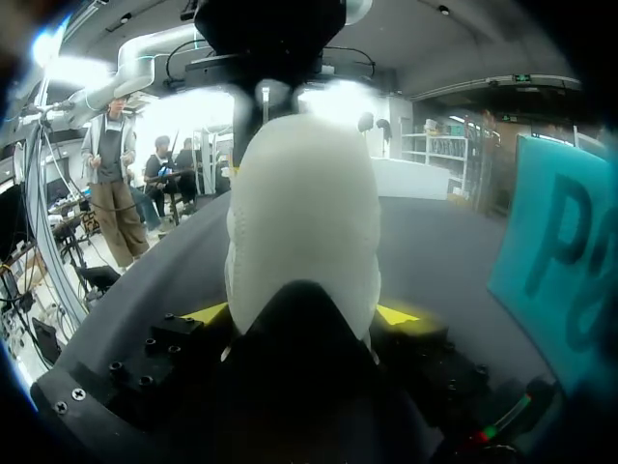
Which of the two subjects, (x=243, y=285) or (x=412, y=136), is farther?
(x=412, y=136)

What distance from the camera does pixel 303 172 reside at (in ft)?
0.234

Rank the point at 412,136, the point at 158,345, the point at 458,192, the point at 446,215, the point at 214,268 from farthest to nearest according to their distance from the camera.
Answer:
the point at 412,136, the point at 458,192, the point at 446,215, the point at 214,268, the point at 158,345

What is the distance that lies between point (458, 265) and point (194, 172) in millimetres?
2442

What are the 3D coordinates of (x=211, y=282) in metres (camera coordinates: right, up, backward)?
(-0.083, -0.045, -0.172)

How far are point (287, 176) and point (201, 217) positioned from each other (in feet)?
1.090

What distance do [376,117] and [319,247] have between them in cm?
536.4

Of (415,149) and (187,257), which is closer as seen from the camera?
(187,257)

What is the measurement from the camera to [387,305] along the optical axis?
0.468 ft

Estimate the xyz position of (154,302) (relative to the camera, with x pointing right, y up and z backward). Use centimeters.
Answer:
(-13.1, -6.0, -13.8)

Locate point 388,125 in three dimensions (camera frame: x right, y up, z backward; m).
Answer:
(2.125, 2.686, -4.173)

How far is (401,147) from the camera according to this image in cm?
447.3

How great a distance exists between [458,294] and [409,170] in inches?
17.02

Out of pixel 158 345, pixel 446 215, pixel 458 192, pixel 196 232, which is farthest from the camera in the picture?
pixel 458 192

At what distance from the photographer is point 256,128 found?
0.419 ft

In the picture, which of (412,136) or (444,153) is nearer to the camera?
(444,153)

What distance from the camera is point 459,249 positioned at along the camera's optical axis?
22.1 centimetres

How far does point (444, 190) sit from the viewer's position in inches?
19.92

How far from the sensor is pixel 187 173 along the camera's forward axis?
2055 mm

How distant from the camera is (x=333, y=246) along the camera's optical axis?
72 millimetres

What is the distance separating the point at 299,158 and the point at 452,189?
404.1 cm

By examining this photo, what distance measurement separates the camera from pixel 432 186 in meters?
0.499

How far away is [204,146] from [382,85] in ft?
15.061
